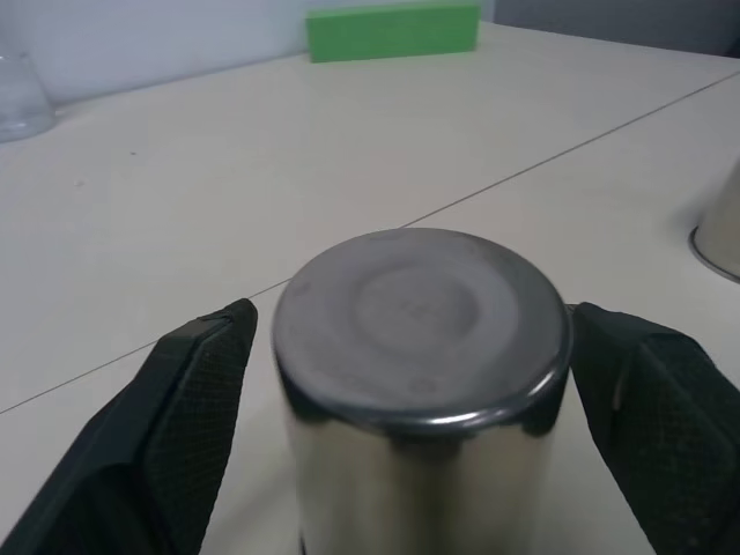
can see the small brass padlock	NO
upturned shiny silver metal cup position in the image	<421, 347>
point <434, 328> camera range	0.070 m
